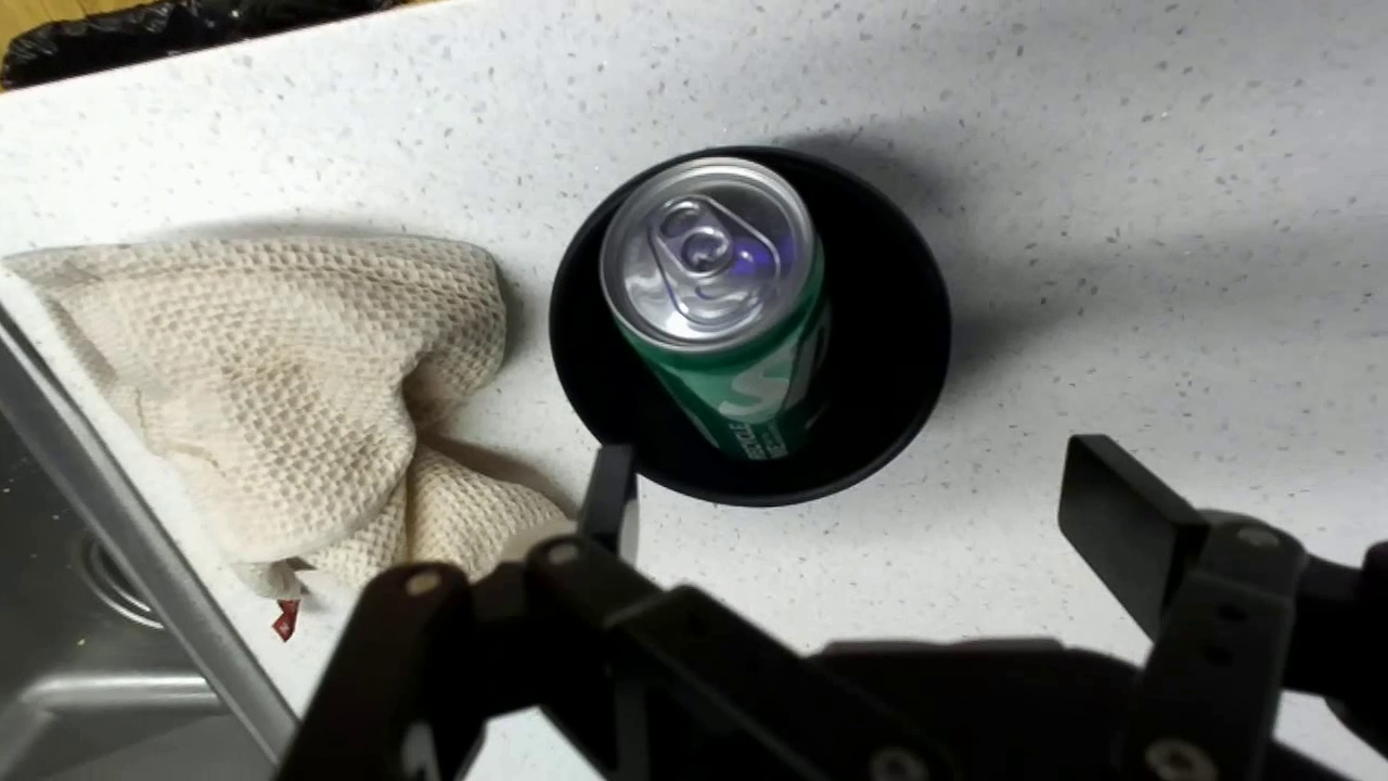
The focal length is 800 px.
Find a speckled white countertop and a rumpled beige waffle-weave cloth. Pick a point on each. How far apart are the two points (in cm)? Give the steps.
Speckled white countertop: pixel (1084, 130), depth ≈ 25.4 cm
Rumpled beige waffle-weave cloth: pixel (294, 402), depth ≈ 27.8 cm
Offset across the image ≈ 27.8 cm
Depth offset = 27.8 - 25.4 = 2.4 cm
Straight-line distance = √(offset across the image² + depth offset²) = √(27.8² + 2.4²) = 27.9 cm
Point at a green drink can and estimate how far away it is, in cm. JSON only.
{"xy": [716, 316], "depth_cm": 19.9}
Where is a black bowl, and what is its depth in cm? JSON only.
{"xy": [884, 347], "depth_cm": 25.1}
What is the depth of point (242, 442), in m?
0.278
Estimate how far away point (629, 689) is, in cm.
9.5
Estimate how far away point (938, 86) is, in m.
0.251
